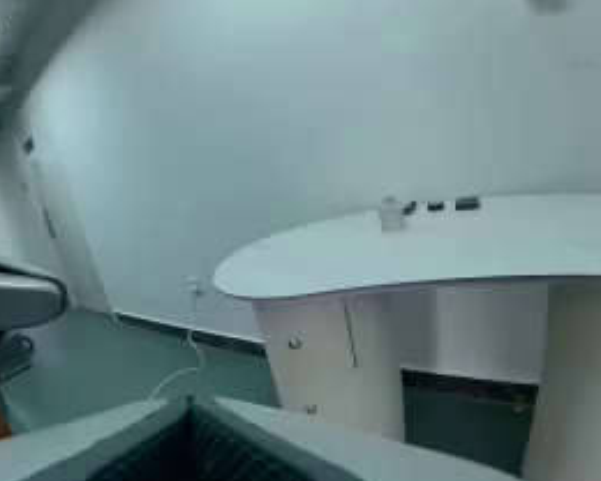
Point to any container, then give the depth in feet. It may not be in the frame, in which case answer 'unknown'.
(394, 213), 3.2 feet
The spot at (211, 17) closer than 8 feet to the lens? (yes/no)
yes
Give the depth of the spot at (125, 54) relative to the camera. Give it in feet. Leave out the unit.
5.1
